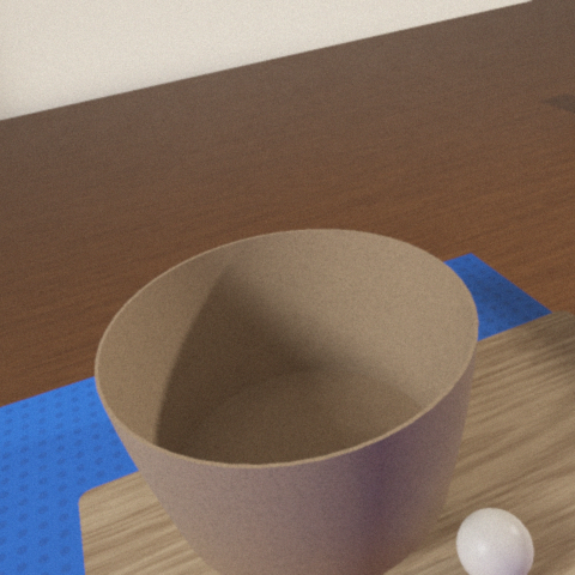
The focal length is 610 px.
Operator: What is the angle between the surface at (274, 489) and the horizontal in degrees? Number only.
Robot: 87
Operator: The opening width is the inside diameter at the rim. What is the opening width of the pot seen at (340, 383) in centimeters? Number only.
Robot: 23.2
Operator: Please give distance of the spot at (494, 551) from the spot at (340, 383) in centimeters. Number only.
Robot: 20.5
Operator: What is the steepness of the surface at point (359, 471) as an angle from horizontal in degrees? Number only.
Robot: 87
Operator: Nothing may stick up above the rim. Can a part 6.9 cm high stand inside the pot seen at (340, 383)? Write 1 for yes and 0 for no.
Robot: 1
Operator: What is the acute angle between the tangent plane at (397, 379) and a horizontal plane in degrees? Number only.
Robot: 80
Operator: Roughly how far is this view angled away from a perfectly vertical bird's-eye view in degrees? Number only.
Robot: 58
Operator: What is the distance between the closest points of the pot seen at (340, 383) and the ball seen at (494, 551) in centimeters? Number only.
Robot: 1.7
